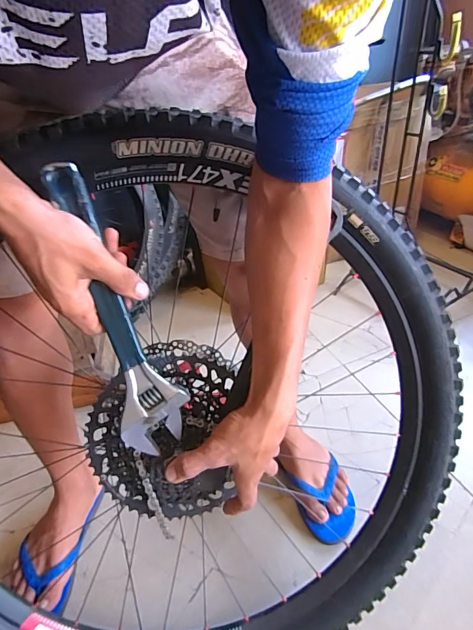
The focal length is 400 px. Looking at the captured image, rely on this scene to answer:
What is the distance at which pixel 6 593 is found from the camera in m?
0.496

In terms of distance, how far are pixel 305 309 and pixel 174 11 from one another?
250 mm

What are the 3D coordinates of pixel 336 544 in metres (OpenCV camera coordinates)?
(0.167, 0.384, 0.671)

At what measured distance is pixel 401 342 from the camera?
1.681 feet

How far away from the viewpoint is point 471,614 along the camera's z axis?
0.580 metres

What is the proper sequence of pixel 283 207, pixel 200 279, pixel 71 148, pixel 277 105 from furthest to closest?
pixel 200 279, pixel 71 148, pixel 283 207, pixel 277 105

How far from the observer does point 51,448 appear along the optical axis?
661 mm

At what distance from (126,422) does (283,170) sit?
28.6cm

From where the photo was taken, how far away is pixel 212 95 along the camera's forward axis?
1.515 feet

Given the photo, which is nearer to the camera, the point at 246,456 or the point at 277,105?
the point at 277,105

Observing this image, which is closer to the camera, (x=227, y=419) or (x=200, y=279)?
(x=227, y=419)

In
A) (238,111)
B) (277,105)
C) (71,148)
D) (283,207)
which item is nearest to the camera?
(277,105)

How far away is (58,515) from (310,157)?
695mm

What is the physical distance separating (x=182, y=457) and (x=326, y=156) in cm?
31.1

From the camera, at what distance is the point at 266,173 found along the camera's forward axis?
1.234ft

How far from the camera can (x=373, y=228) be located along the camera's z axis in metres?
0.462

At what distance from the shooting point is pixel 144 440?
16.15 inches

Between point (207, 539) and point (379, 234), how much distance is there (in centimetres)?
57.2

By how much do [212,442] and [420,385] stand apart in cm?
29.1

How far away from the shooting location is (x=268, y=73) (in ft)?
0.934

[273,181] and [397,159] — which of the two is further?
[397,159]

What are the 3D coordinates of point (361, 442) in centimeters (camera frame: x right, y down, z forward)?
(26.0, 26.5, 83.3)

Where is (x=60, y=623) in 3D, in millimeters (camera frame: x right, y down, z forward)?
(-224, 394, 512)
